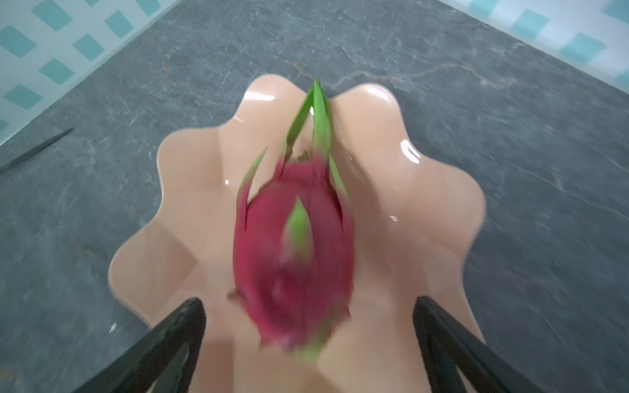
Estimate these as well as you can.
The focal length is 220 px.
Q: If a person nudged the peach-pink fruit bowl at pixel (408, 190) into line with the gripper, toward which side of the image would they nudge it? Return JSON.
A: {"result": "left"}
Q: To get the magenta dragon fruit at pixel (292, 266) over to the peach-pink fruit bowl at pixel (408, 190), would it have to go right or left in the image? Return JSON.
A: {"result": "right"}
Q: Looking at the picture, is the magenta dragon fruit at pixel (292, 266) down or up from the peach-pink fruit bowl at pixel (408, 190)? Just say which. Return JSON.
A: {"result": "down"}
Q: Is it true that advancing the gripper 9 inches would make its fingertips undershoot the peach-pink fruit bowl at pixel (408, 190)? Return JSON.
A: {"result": false}
